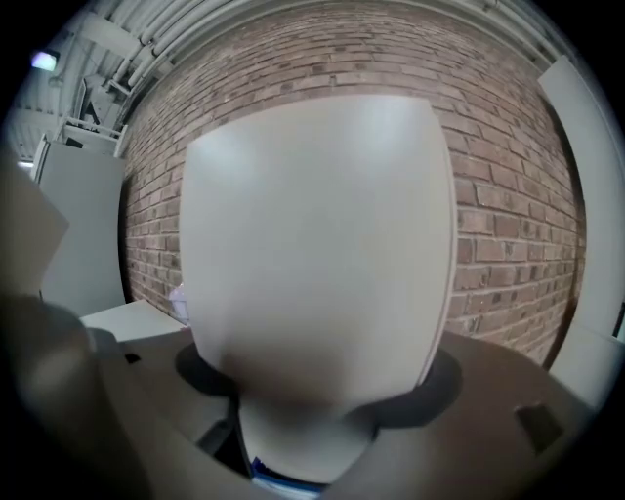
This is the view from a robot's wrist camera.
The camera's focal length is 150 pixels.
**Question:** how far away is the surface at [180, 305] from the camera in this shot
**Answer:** 0.270 meters.

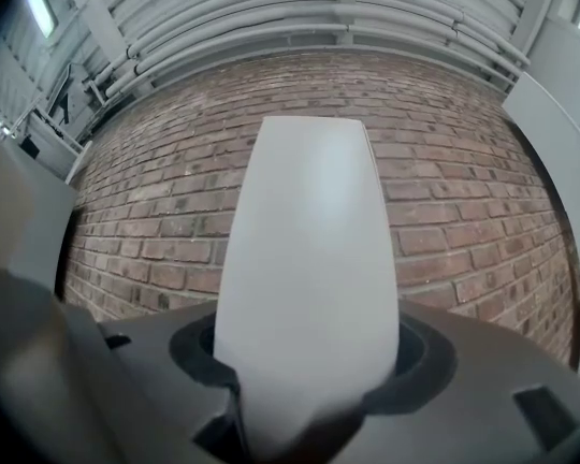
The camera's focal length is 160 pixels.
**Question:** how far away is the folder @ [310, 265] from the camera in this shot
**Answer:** 0.058 meters.

